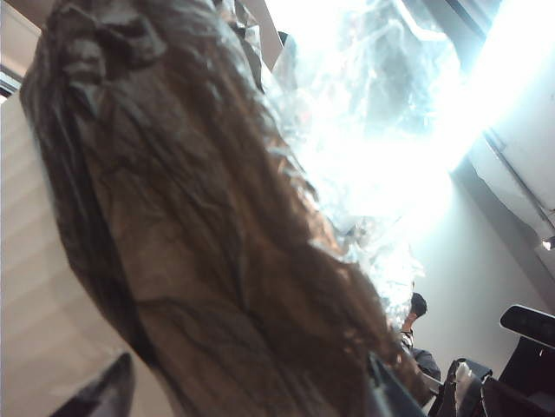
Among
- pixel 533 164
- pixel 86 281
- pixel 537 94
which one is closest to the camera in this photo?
pixel 86 281

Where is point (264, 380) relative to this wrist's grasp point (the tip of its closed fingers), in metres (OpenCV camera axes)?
(0.003, 0.010, 0.016)

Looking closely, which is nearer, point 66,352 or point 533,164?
point 66,352

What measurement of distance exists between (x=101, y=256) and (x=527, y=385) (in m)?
0.33

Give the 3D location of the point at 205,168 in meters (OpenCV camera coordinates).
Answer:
(-0.020, -0.011, 0.101)

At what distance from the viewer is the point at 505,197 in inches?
179.66

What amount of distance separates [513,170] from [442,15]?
1.84 meters

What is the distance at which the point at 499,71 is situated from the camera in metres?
3.19

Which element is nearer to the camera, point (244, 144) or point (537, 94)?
point (244, 144)

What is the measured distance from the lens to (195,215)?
0.338 ft

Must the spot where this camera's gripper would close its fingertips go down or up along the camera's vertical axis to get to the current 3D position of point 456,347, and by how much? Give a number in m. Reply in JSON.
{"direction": "down", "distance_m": 1.554}

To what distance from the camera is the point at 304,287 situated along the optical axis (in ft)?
0.33

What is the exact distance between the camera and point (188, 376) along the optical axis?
0.358 ft

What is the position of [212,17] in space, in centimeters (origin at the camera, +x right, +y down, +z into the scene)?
(-2.0, -5.2, 10.8)

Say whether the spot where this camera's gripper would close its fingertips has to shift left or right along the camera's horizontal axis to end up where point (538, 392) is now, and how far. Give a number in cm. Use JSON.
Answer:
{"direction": "right", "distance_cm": 20.0}

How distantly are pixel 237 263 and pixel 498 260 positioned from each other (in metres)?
5.32

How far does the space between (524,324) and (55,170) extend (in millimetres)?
358

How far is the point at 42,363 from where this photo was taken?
0.12 metres

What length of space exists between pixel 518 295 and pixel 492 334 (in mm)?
547

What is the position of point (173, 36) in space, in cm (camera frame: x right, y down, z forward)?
(-3.0, -4.6, 10.5)

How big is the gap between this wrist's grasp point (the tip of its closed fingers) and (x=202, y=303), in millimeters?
20

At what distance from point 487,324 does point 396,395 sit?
5234 mm

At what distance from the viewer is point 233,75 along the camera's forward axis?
4.07 inches

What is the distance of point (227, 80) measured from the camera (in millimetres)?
103

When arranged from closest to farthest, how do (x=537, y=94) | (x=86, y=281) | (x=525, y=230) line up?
(x=86, y=281) → (x=537, y=94) → (x=525, y=230)

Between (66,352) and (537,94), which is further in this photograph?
(537,94)

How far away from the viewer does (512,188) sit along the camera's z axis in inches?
167.58
